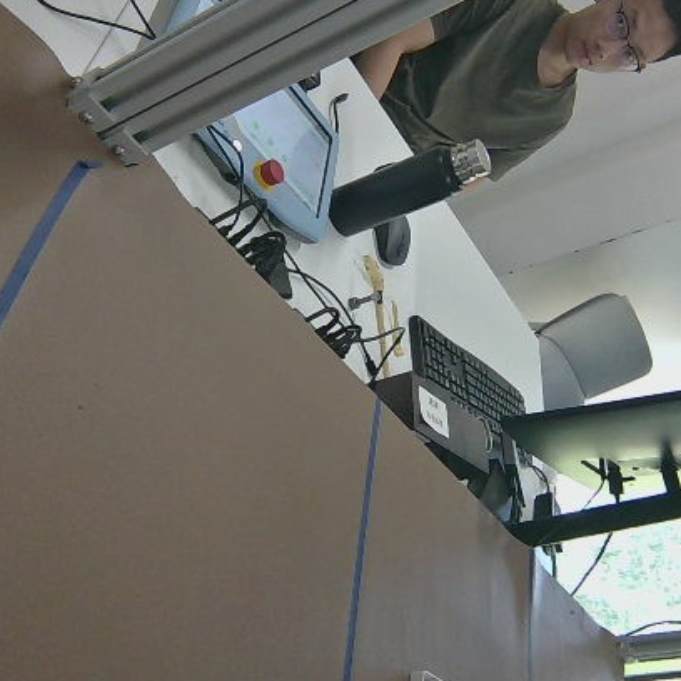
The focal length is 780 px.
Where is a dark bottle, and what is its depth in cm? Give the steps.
Location: (424, 179)
Opposite edges: (399, 162), (417, 208)
Span in pixels = sqrt((417 - 399)**2 + (208 - 162)**2) = 49 px
Physical span ~ 6.7 cm
Distance = focal length * physical span / span in pixels = 780 * 6.7 / 49 = 106.7 cm
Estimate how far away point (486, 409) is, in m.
1.327
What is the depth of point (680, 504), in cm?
112.1
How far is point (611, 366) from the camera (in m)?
2.458
